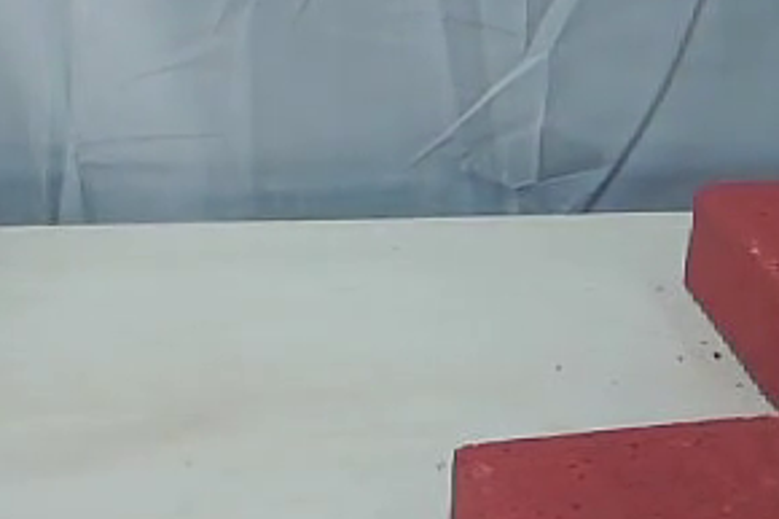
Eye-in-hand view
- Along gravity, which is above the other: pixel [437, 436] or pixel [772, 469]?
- pixel [772, 469]
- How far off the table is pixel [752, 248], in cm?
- 4.8 cm
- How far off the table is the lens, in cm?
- 27.2 cm
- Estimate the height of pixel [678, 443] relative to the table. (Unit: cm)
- 4.9 cm
